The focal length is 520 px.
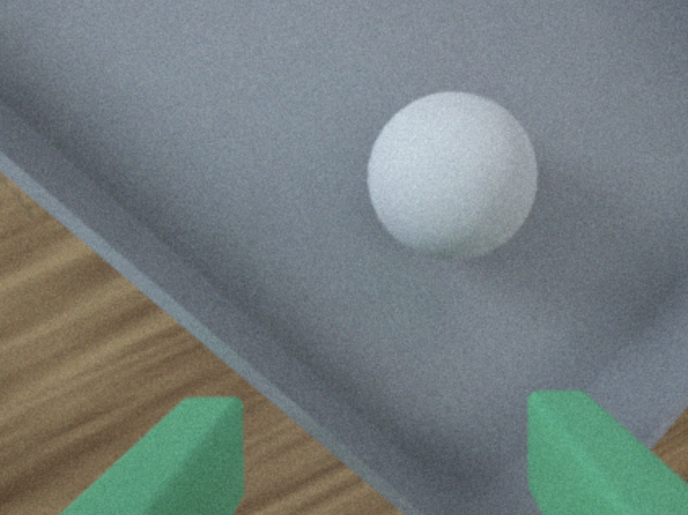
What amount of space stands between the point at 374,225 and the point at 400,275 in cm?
1.7

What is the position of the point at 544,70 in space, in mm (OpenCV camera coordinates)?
(61, -57, 149)

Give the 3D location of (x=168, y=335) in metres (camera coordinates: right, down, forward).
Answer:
(-0.049, 0.021, 0.155)

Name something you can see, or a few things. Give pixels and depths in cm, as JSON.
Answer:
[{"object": "ball", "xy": [452, 176], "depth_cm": 10.9}]

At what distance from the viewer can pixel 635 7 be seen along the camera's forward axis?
5.85 inches

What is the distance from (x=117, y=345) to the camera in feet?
0.51

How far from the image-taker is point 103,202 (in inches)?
5.43

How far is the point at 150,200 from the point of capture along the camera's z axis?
147 mm

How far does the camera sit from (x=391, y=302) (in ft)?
0.51

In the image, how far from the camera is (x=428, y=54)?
14.7 cm

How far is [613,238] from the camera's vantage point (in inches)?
6.21

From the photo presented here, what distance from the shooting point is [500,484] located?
0.16 metres
